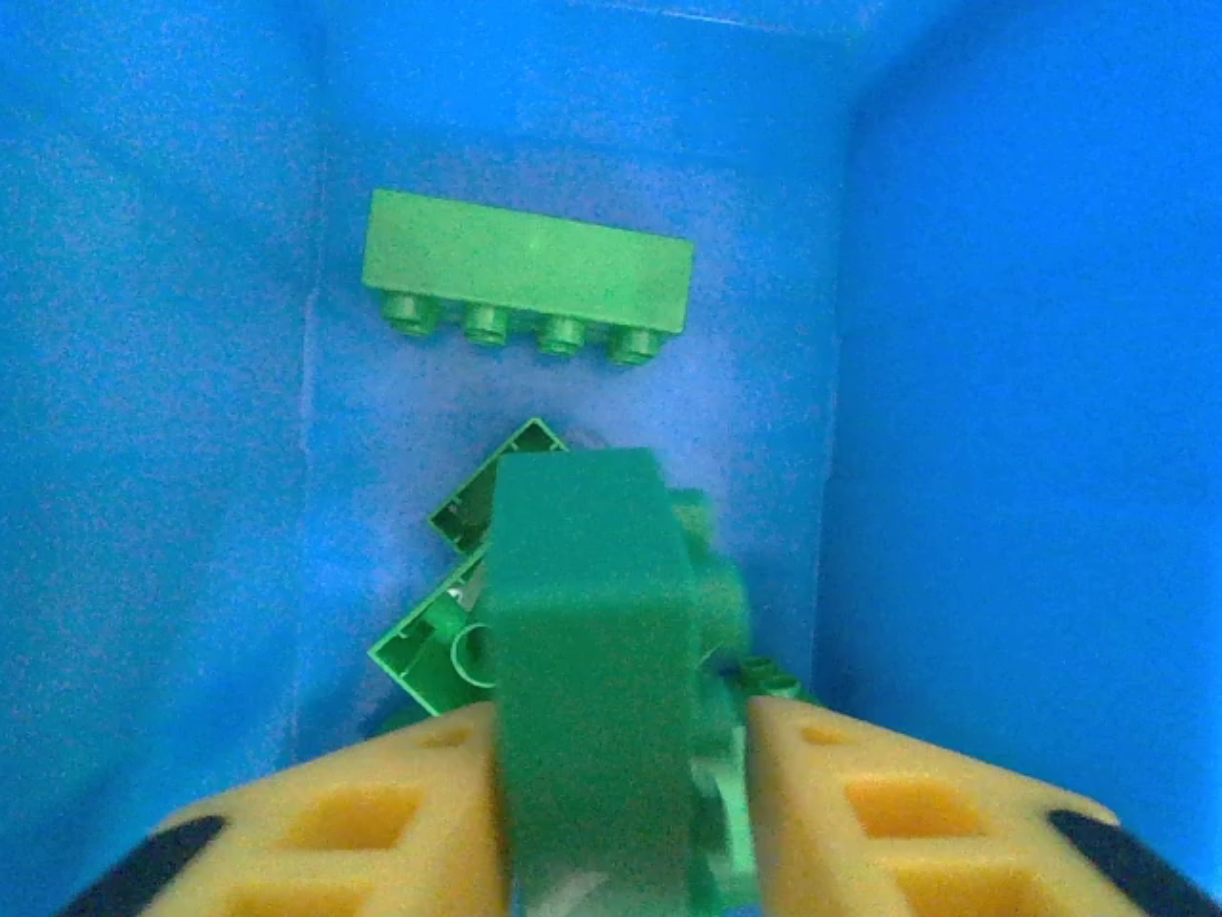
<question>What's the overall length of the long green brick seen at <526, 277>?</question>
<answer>6.3 centimetres</answer>
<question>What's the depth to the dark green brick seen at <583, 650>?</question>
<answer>6.5 centimetres</answer>
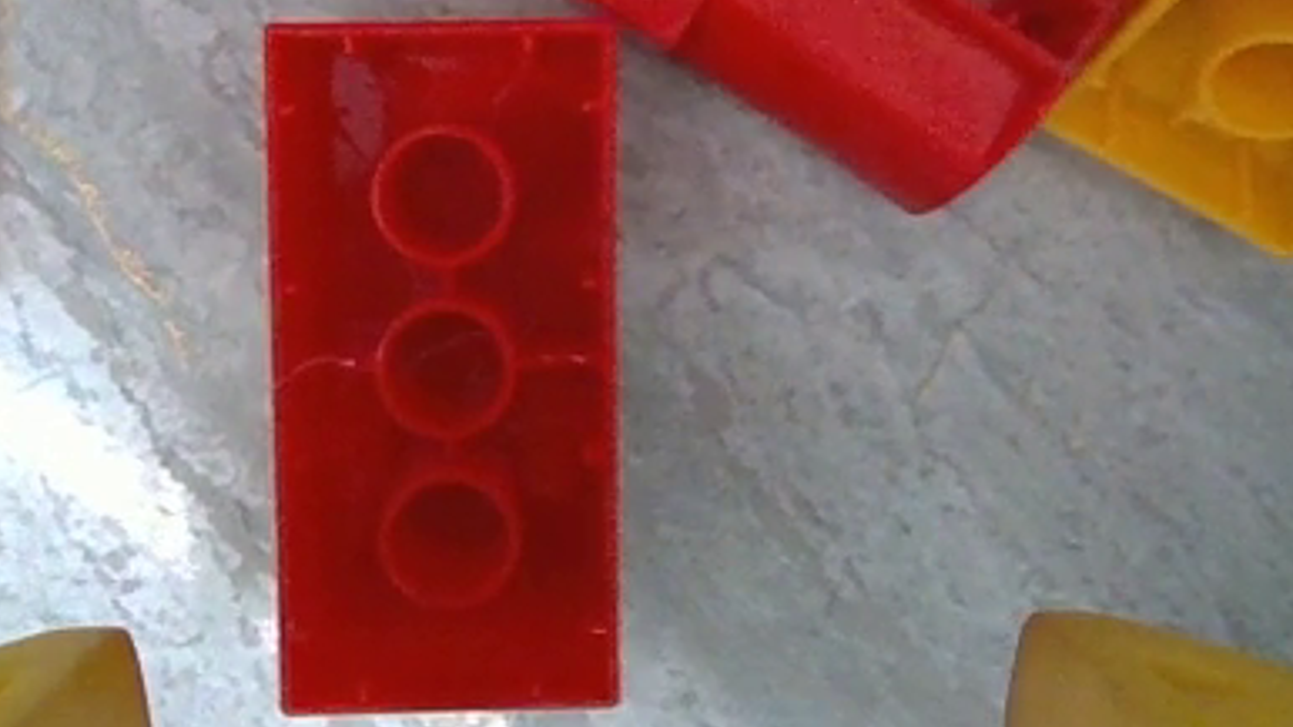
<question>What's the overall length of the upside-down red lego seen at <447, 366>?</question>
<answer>6.3 centimetres</answer>
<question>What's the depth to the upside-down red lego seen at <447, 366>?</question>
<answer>12.5 centimetres</answer>
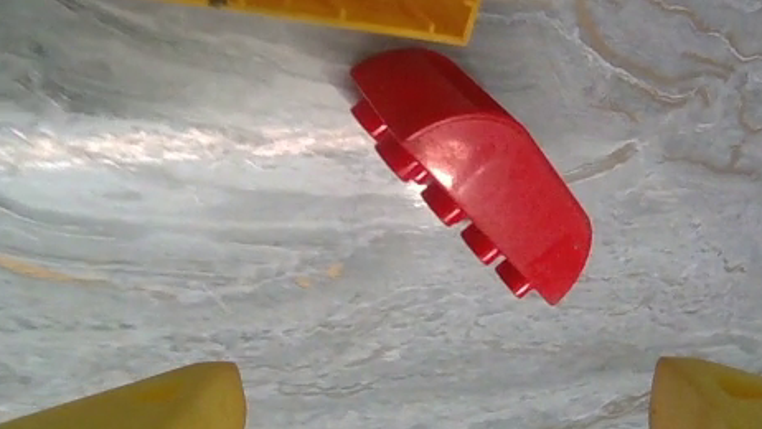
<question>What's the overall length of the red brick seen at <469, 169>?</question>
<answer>6.7 centimetres</answer>
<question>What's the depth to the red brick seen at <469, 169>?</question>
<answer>12.1 centimetres</answer>
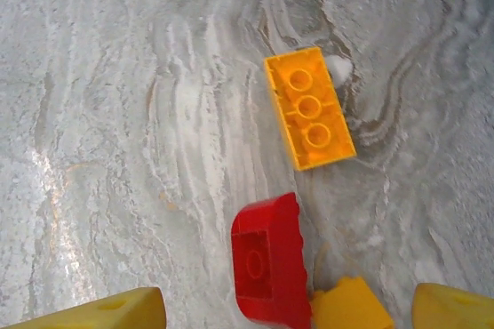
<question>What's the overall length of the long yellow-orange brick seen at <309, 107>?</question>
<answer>6.4 centimetres</answer>
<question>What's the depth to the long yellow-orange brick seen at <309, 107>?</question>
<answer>18.5 centimetres</answer>
